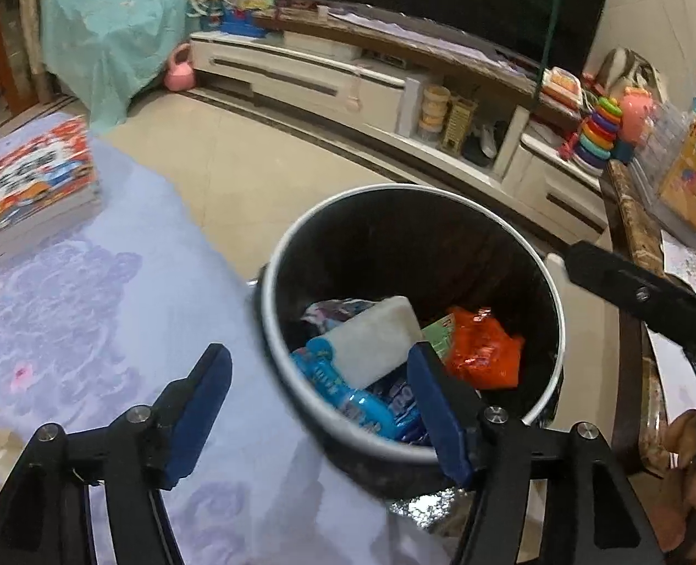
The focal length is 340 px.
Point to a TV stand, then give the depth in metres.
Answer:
[332, 76], 1.048 metres

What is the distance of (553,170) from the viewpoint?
84.1 centimetres

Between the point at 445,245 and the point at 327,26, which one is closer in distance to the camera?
the point at 445,245

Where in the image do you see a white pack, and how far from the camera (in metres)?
(377, 340), 0.255 metres

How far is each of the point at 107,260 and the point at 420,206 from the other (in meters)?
0.251

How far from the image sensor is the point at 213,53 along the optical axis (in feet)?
4.055

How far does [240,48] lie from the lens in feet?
3.764

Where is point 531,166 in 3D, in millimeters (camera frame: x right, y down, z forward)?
(566, -338, 882)

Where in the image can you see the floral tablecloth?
(85,340)

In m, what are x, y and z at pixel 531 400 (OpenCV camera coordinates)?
(0.113, 0.073, 0.177)

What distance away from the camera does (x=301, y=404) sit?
0.166 m

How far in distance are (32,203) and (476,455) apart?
0.350m

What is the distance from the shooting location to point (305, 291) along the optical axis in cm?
26.0

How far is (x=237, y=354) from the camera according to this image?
179 mm

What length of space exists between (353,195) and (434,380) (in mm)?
178

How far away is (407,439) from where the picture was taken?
24.3cm

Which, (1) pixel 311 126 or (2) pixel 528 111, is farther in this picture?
(1) pixel 311 126

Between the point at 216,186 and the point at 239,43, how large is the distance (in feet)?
2.369

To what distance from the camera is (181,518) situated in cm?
12.5

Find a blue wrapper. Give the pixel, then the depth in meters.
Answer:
(348,395), 0.237 meters

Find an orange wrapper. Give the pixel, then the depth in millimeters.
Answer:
[484,353], 220 millimeters

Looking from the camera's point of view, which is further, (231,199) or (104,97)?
(104,97)
